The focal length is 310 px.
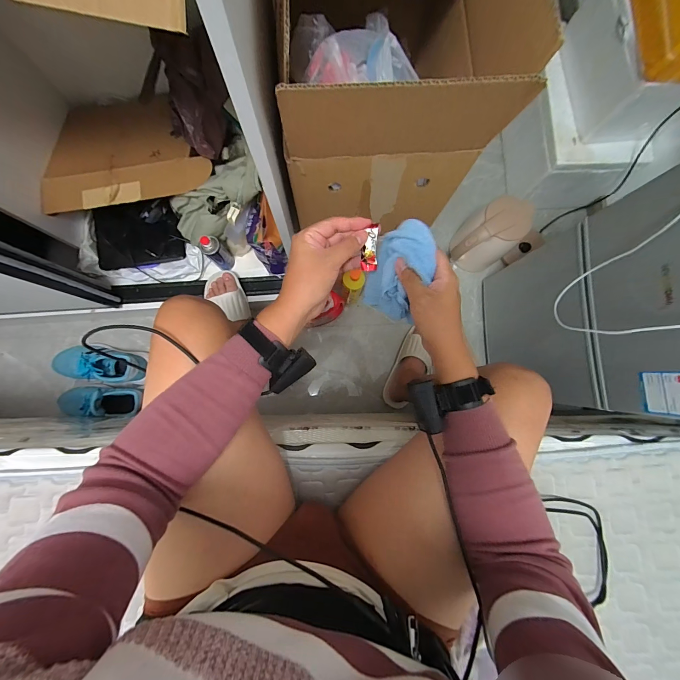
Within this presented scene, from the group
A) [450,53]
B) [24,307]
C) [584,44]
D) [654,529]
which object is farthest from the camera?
[24,307]

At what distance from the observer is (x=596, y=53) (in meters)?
0.807

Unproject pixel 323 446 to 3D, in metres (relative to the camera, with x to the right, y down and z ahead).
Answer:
(-0.030, 0.190, 0.554)

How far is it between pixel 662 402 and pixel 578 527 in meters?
0.247

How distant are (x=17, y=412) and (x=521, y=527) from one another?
142.3 centimetres

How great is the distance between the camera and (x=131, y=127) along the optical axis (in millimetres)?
820

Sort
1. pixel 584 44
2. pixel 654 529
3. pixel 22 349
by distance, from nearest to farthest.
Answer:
pixel 654 529
pixel 584 44
pixel 22 349

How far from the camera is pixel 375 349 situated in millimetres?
1030

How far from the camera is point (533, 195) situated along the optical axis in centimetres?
100.4

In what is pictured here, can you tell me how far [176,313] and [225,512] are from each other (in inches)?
10.76

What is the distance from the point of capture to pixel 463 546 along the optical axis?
0.376 metres

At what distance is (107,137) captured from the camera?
0.812 metres

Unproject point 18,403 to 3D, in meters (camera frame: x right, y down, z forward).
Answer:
(-1.051, 0.208, 1.017)

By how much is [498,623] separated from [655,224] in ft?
1.958

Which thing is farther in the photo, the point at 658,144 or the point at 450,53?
the point at 658,144

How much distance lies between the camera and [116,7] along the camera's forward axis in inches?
10.80

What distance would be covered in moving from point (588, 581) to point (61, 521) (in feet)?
2.448

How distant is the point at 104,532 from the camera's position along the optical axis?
0.873 feet

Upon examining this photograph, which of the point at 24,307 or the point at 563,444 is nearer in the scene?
the point at 563,444

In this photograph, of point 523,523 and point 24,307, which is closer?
point 523,523

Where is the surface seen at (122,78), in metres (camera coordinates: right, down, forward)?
(-0.573, -0.688, 0.820)

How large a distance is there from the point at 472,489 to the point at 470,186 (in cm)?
113.4

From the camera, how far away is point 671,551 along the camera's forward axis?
0.525 metres
